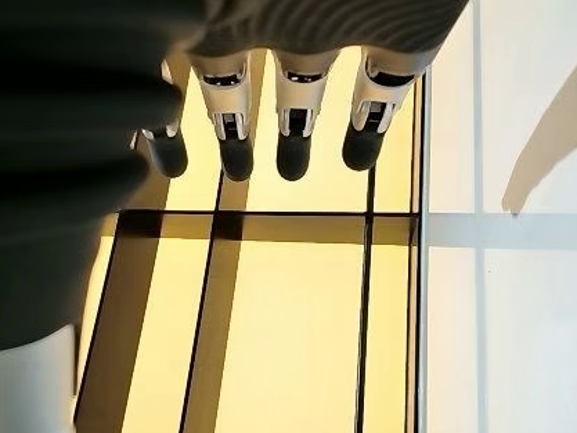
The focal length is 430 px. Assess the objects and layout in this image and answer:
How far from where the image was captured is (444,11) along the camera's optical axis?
0.288 ft

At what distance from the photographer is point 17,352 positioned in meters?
0.058

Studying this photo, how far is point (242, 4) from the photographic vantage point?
0.230 feet

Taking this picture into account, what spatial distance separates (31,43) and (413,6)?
0.206 ft

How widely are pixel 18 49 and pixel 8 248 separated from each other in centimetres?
2.3

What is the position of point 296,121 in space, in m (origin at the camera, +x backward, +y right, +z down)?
(-0.164, 0.002, -0.033)

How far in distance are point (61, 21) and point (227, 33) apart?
41 millimetres

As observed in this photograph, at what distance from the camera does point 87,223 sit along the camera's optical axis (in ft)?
0.192

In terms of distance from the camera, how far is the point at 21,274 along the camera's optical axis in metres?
0.054

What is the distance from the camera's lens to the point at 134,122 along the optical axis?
2.41 inches

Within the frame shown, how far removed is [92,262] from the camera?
6.5cm

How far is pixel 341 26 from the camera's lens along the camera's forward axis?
86 mm

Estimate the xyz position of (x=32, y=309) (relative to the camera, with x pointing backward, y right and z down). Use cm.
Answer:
(-5.7, -3.6, 1.3)

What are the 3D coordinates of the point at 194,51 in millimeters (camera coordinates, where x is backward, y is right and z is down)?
(-112, -23, -40)

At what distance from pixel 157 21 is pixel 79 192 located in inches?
0.93

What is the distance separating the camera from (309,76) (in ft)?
0.442
